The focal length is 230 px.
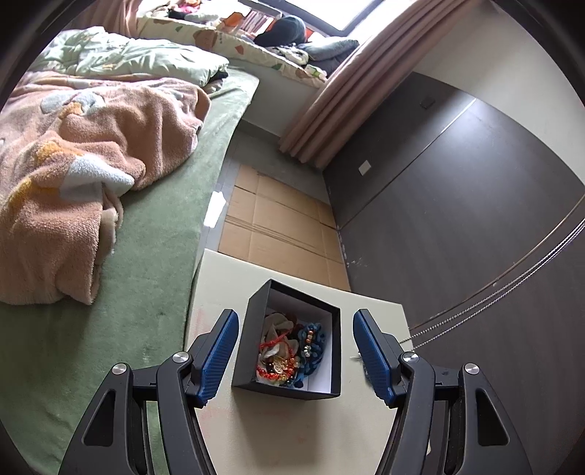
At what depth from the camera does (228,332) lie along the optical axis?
10.1 centimetres

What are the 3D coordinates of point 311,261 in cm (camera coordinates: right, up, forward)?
(8.4, -3.4, 109.0)

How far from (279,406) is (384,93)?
168.9cm

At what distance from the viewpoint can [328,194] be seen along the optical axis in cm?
159.4

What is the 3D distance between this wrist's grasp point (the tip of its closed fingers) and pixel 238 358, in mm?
130

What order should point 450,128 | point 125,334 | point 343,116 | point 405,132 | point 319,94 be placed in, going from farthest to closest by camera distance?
1. point 343,116
2. point 319,94
3. point 405,132
4. point 450,128
5. point 125,334

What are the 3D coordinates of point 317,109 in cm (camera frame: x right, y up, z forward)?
(14.8, 94.1, 124.0)

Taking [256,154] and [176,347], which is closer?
[176,347]

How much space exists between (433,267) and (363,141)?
106.6cm

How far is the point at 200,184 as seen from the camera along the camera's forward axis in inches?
13.76

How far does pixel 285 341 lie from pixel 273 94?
1.577 meters

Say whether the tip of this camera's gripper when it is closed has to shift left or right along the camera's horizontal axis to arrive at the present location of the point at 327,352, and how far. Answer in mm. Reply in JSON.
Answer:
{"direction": "right", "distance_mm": 40}

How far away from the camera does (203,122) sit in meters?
0.449

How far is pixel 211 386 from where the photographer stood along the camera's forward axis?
7.3cm

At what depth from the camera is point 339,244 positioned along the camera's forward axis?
1309mm

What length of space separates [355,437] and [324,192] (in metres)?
1.550

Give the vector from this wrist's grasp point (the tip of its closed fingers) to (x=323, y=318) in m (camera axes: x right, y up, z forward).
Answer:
(0.038, -0.049, 0.152)

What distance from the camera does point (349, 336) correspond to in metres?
0.340

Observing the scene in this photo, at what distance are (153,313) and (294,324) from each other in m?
0.169

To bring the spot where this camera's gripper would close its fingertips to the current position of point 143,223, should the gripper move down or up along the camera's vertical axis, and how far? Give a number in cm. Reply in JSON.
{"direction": "up", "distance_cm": 7.5}

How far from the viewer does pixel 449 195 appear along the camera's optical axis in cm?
75.5

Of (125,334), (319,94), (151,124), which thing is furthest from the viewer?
(319,94)

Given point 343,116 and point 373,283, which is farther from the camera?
point 343,116

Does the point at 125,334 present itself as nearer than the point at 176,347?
Yes

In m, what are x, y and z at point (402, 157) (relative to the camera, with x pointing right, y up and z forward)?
(0.589, 0.525, 1.044)

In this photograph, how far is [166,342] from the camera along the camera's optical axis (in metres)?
0.193

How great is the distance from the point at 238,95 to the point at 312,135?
78.8 centimetres
